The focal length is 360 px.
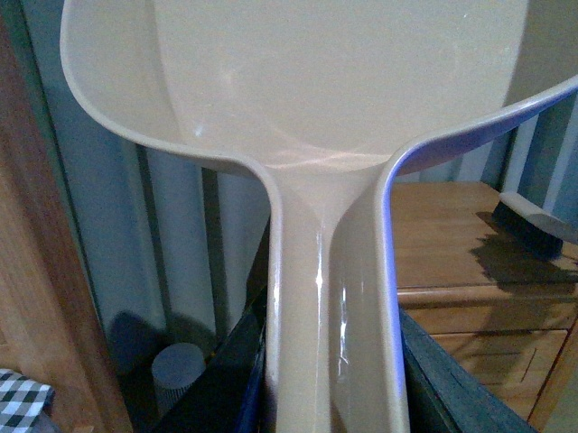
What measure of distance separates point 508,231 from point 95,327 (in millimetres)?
681

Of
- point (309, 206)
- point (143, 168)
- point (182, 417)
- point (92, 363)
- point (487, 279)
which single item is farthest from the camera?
point (143, 168)

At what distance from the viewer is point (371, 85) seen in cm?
17.4

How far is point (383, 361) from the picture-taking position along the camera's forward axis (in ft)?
0.228

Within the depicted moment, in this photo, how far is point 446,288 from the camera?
0.513 meters

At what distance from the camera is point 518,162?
81.8 cm

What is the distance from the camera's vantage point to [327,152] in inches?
6.75

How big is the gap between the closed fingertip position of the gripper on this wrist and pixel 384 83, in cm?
12.0

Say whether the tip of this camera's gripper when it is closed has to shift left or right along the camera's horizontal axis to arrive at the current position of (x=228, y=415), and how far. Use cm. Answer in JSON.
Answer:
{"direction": "left", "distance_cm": 1.9}

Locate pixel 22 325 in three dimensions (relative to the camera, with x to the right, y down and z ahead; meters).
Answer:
(-0.268, 0.104, 0.359)

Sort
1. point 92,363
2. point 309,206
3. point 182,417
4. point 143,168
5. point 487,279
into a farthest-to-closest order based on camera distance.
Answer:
point 143,168 → point 487,279 → point 92,363 → point 309,206 → point 182,417

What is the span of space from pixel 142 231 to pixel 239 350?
0.795m

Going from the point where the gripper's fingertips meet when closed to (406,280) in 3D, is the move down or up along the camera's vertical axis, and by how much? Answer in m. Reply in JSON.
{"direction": "down", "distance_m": 0.065}

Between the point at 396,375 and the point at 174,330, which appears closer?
the point at 396,375

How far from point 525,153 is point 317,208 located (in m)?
0.891

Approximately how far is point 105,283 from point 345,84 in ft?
2.733

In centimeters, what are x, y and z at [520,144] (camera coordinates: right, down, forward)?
(52.1, -17.2, 80.0)

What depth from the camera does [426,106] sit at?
167mm

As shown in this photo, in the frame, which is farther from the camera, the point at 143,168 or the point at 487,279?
the point at 143,168

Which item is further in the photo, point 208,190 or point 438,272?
point 208,190

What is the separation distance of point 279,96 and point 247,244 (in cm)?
63.5

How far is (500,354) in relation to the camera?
22.87 inches

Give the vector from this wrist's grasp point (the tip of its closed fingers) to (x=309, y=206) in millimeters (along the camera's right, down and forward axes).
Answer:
(-3, -26, 4)

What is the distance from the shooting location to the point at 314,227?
103mm

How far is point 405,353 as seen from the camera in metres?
0.077

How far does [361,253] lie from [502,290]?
532mm

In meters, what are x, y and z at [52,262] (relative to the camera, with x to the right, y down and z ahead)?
(-0.229, 0.040, 0.347)
